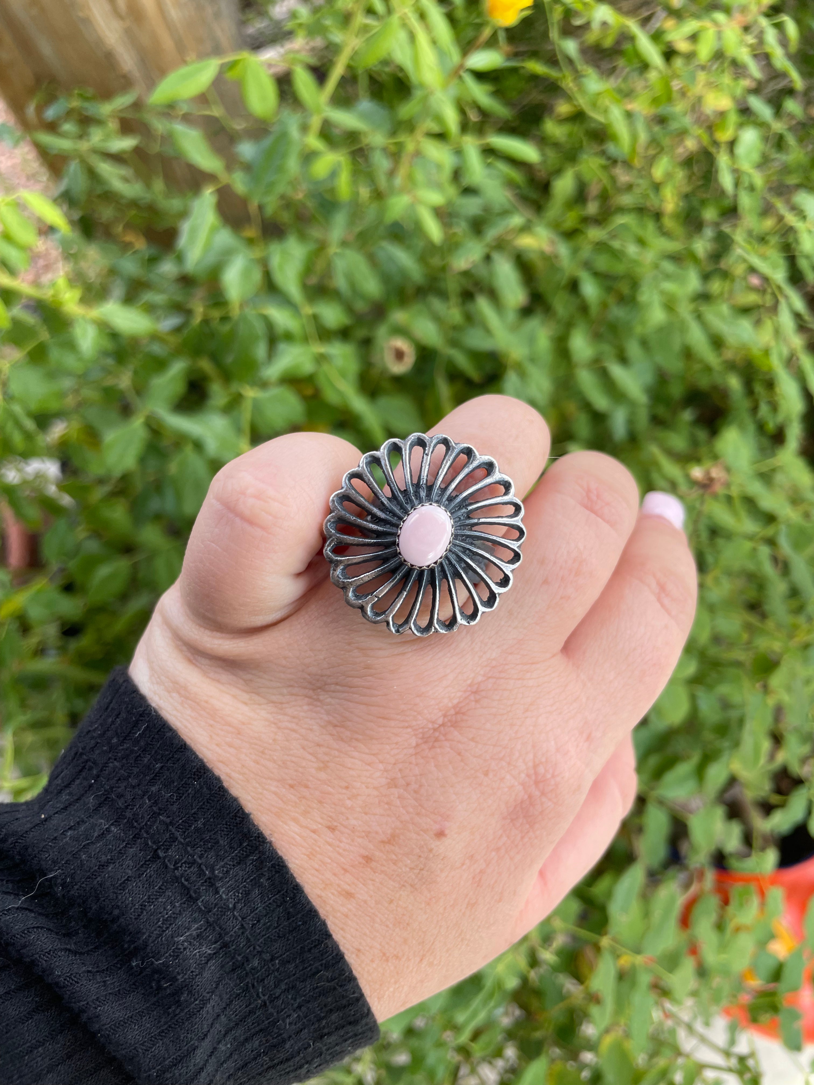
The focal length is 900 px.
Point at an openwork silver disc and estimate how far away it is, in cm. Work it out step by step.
Pixel: (391, 509)
Opposite edges: (360, 609), (491, 457)
Apparent size = √((491 − 360)² + (609 − 457)²) = 201 px
True size ≈ 3.6 cm
Distance from the camera = focal length × true size ÷ apparent size = 900 × 3.6 ÷ 201 = 16.1 cm
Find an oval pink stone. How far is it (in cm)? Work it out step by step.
Pixel: (425, 535)
Opposite edges: (410, 564), (439, 506)
Apparent size = √((439 − 410)² + (564 − 506)²) = 65 px
True size ≈ 1.1 cm
Distance from the camera = focal length × true size ÷ apparent size = 900 × 1.1 ÷ 65 = 15.2 cm
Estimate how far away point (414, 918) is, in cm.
16.5
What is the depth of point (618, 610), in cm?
18.7
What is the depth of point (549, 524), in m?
0.183
